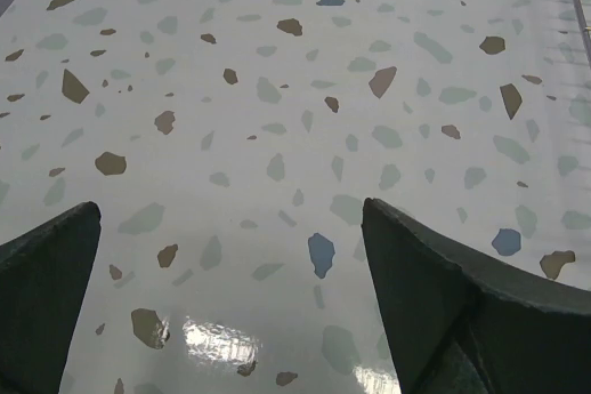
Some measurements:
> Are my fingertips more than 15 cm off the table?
No.
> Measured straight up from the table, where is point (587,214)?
0.0 cm.
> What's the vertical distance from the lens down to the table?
20.7 cm.
